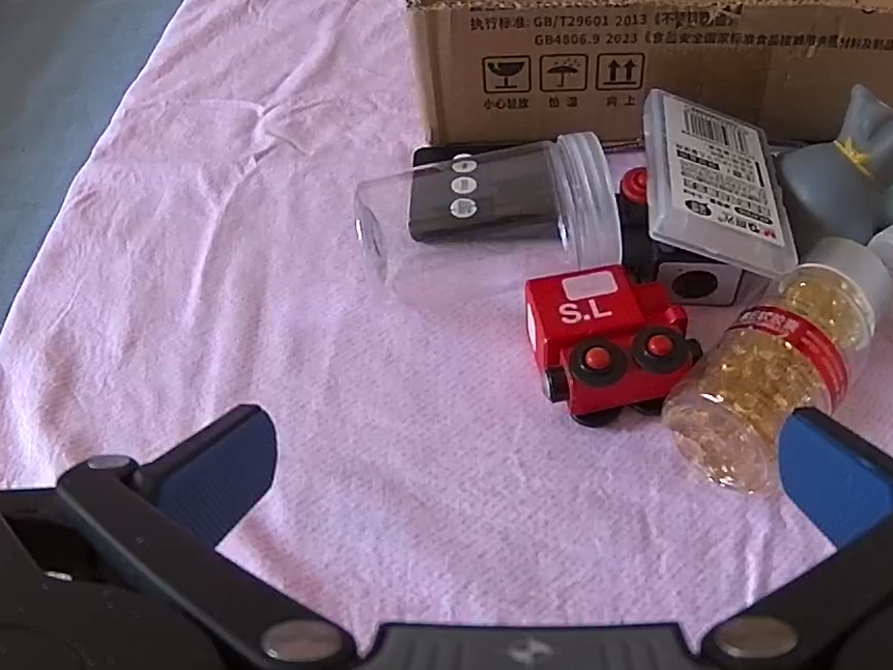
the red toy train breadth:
2 inches
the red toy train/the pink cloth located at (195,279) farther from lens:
The pink cloth
